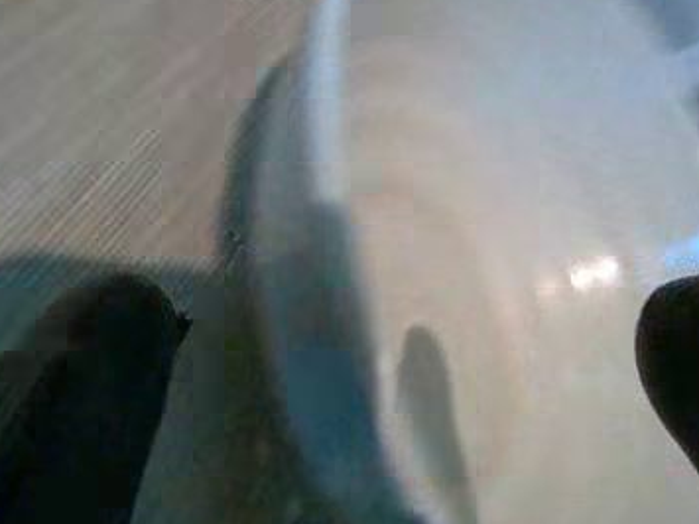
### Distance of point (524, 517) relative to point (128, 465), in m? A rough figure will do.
0.11

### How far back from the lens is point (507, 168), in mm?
200

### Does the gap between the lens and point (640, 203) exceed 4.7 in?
yes

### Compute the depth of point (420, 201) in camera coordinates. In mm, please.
183

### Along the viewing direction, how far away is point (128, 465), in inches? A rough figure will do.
4

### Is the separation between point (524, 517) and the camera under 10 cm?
no

